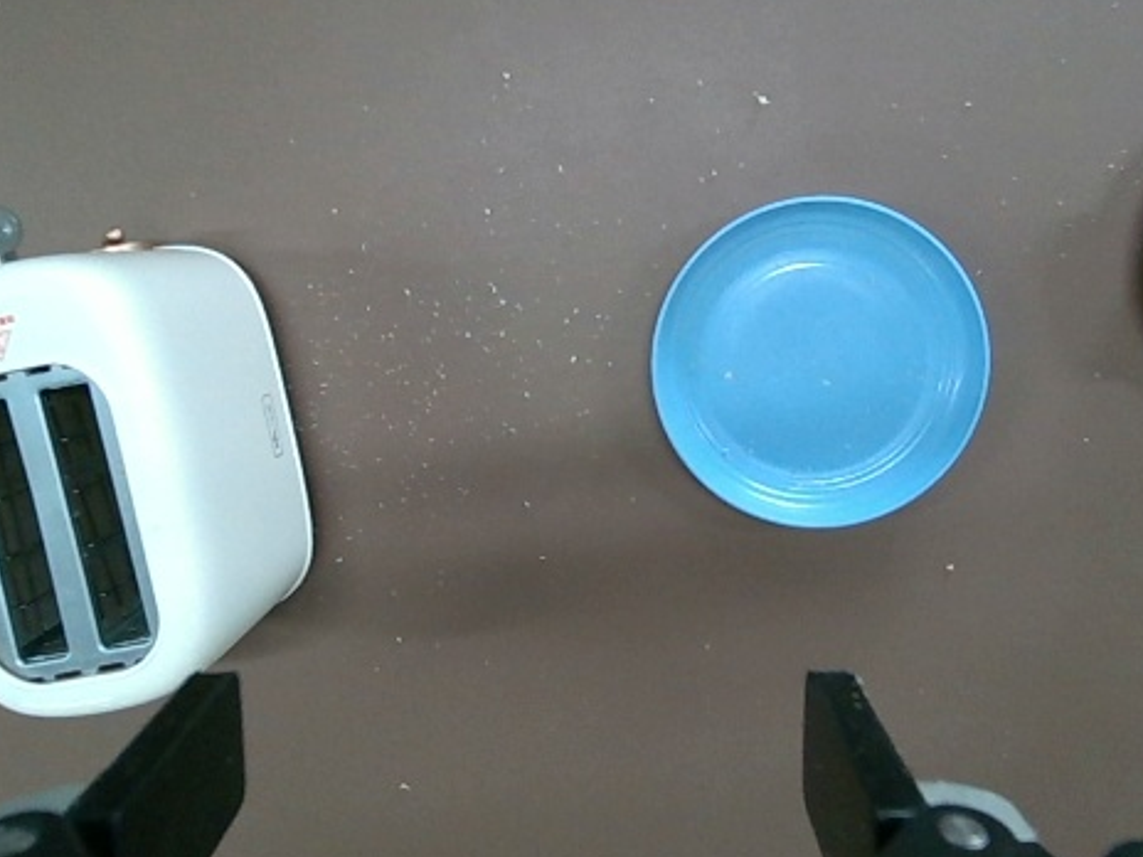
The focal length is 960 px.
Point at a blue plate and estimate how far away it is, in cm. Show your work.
Position in the image: (821, 333)
Edge pixels: (654, 362), (989, 362)
Size in the image = 989 - 654 = 335 px
Physical size ≈ 19.7 cm
Depth = focal length · physical size / size in the image = 960 · 19.7 / 335 = 56.5 cm
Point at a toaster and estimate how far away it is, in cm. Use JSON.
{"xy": [94, 400], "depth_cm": 44.0}
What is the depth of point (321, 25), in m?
0.578
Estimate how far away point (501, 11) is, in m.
0.574
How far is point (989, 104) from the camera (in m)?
0.568
